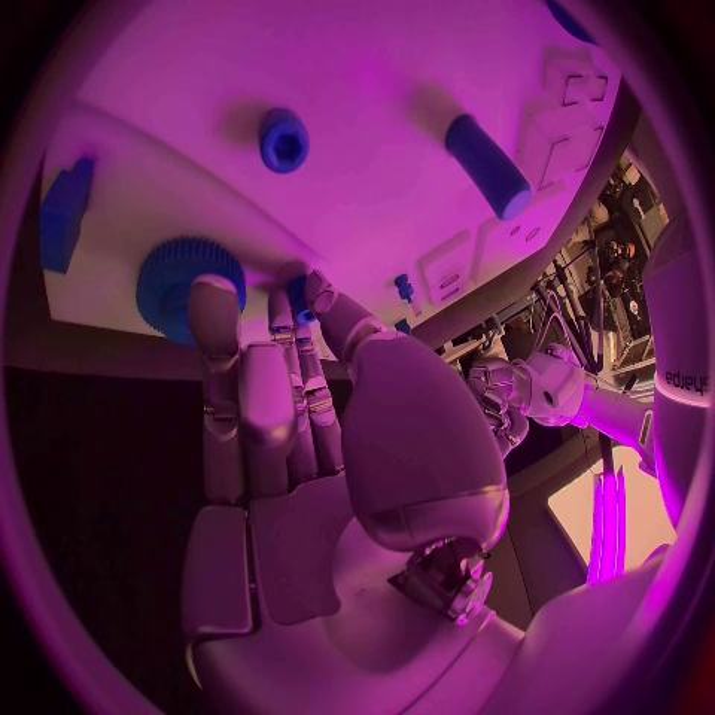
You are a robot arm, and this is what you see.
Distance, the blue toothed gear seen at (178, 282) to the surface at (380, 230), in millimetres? 105 millimetres
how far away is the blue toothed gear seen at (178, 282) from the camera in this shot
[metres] 0.067 metres
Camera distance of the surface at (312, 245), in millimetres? 92 millimetres
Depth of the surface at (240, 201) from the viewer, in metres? 0.066 metres
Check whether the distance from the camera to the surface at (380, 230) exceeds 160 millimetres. No
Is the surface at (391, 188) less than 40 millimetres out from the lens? No
